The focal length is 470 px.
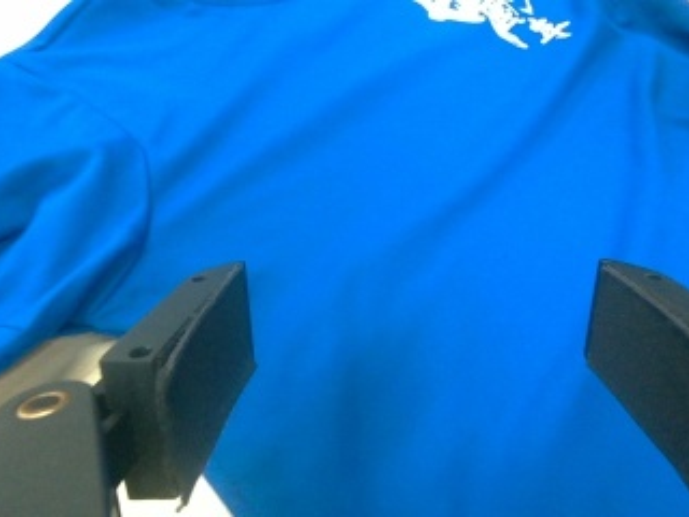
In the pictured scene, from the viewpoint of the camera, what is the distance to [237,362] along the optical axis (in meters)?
0.094

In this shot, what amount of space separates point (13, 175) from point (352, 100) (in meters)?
0.131

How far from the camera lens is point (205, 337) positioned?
0.079 m

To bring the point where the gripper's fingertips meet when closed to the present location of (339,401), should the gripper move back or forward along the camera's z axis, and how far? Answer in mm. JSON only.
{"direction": "forward", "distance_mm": 25}

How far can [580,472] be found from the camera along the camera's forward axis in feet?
0.423

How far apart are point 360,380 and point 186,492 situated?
0.075m

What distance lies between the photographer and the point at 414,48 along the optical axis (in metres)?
0.235

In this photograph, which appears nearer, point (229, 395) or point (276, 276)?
point (229, 395)

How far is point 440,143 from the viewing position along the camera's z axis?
0.198 meters

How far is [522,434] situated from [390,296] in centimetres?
5.8

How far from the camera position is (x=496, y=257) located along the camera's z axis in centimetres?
16.8

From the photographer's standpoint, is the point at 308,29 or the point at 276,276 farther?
the point at 308,29

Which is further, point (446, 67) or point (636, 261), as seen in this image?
point (446, 67)

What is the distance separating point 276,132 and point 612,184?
14.4 centimetres

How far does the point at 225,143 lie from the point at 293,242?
55mm

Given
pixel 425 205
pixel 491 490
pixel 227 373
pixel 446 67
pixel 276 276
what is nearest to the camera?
pixel 227 373

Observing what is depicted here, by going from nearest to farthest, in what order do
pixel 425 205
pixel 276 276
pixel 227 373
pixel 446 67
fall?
pixel 227 373
pixel 276 276
pixel 425 205
pixel 446 67

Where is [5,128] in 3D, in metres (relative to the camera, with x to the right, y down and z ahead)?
(-0.128, -0.049, 0.185)

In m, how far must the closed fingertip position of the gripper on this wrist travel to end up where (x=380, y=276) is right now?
0.049

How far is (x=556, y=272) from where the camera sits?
0.166 m

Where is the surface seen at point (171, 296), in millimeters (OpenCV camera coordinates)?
(-31, 7, 86)

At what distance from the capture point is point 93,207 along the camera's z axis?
16.4cm

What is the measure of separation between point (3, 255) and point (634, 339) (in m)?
0.176

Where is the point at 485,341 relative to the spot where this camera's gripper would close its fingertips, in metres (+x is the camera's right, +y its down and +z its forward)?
(0.029, 0.020, 0.037)

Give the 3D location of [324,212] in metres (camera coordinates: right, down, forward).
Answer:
(-0.007, -0.017, 0.175)

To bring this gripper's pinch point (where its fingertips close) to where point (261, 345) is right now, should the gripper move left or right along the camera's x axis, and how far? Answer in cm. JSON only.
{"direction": "left", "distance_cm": 4.2}

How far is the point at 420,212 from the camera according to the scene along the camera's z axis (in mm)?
177
